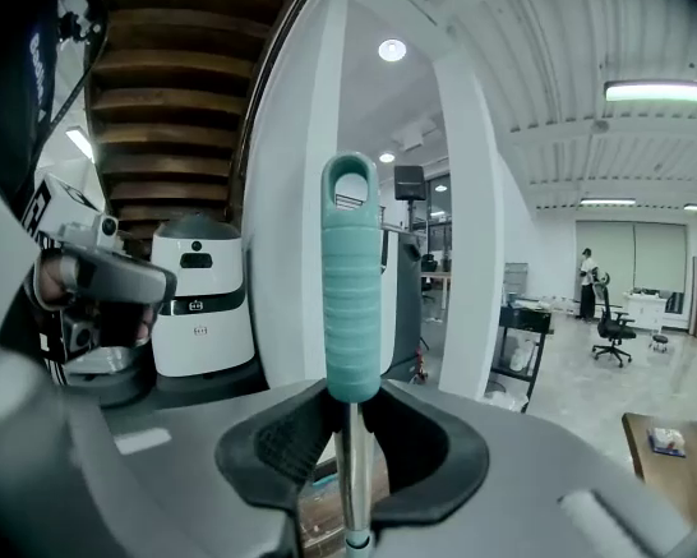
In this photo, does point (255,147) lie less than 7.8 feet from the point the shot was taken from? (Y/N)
Y
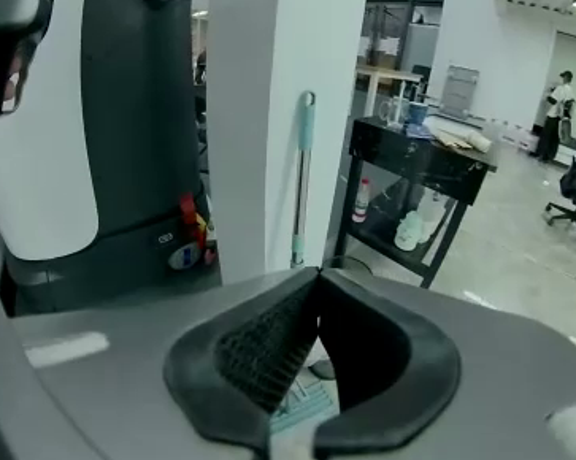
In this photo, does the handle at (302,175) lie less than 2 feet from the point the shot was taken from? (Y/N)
Y
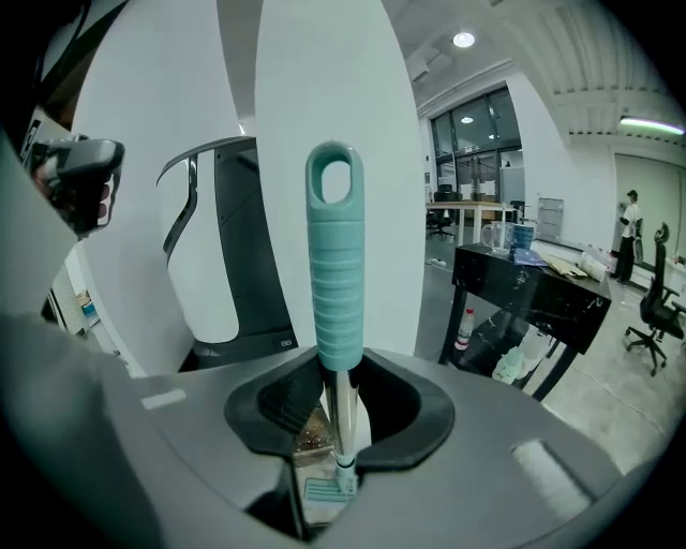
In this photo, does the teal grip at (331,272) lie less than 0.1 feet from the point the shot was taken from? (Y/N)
N
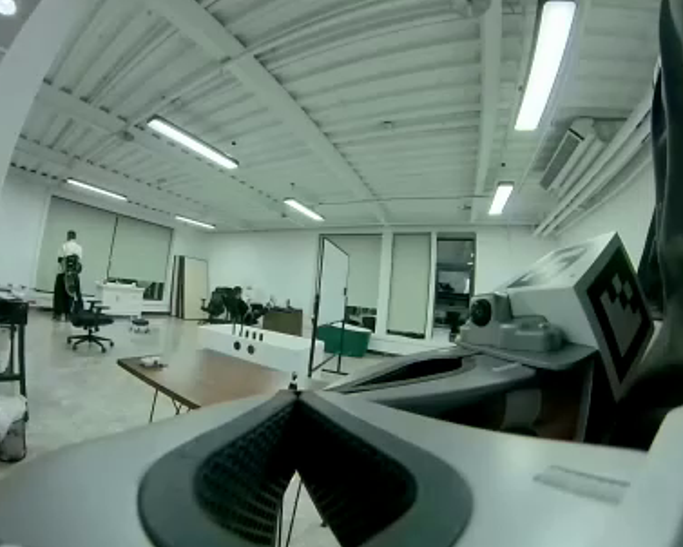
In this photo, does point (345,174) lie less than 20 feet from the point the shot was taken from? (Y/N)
Y
